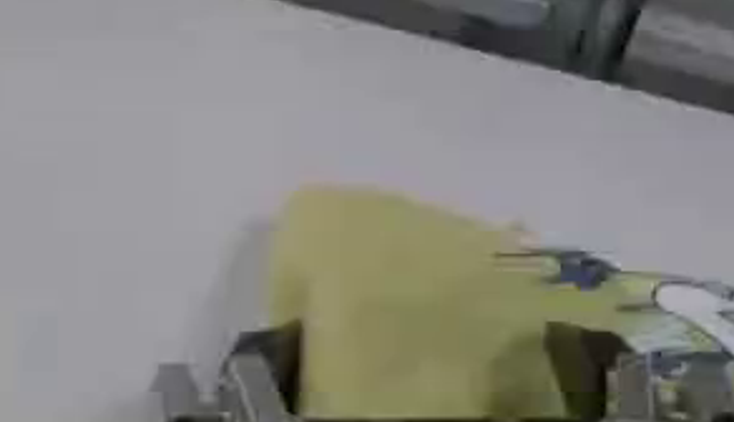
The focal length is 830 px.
camera to the spot at pixel (732, 169) distance pls Answer: 47.7 centimeters
camera to the spot at pixel (159, 347) distance pls Answer: 23.0 centimeters
camera to the spot at pixel (674, 114) distance pls Answer: 53.5 centimeters
